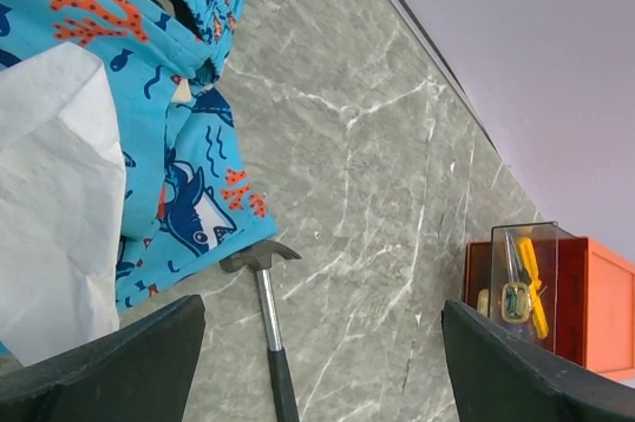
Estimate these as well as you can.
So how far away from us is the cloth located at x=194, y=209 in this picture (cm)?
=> Around 31.7 centimetres.
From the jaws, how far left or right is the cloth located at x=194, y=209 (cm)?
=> 9.7 centimetres to the left.
